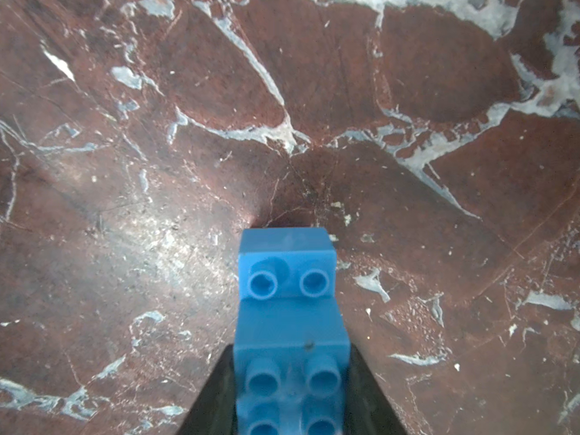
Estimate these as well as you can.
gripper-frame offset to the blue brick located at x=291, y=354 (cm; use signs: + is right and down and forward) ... (+0.0, -1.6, -1.0)
